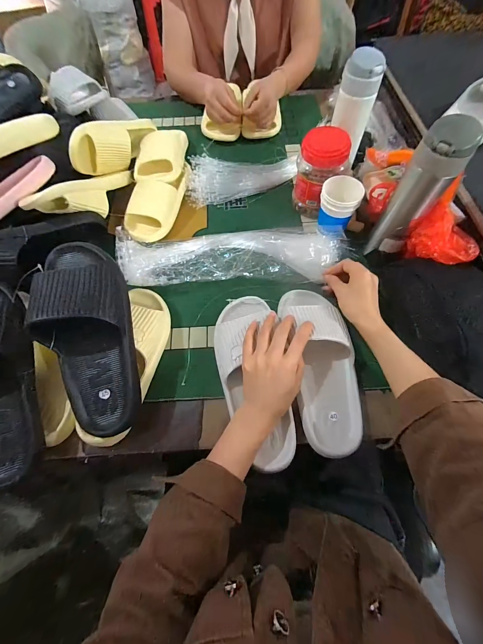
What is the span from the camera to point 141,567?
26.8 cm

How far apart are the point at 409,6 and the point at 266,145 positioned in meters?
1.07

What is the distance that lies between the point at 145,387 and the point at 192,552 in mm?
218

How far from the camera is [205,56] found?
2.745 feet

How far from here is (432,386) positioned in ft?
1.00

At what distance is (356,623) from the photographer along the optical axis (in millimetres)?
247

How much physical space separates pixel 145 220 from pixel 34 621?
0.80m

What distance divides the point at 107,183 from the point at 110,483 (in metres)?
0.74

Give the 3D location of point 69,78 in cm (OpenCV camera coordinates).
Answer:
(-40.9, -57.9, 64.8)

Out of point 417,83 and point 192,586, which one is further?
point 417,83

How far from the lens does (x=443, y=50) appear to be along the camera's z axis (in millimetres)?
857

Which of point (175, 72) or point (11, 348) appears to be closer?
point (11, 348)

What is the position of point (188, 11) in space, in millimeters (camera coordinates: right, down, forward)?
(-148, -871, 762)

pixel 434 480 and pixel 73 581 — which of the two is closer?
pixel 434 480

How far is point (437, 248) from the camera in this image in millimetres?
420

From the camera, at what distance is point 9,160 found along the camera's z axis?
0.56m

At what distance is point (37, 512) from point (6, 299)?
1.495ft

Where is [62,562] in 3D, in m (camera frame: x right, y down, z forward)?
(-0.384, 0.514, 0.582)

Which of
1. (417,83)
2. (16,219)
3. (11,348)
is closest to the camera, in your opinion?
(11,348)

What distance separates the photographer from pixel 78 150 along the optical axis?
53.8 cm

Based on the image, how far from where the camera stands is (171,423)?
1.329 ft

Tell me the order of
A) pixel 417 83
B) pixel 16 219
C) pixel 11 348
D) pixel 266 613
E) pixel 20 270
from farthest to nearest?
pixel 417 83
pixel 16 219
pixel 20 270
pixel 11 348
pixel 266 613

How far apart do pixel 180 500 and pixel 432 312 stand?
413mm
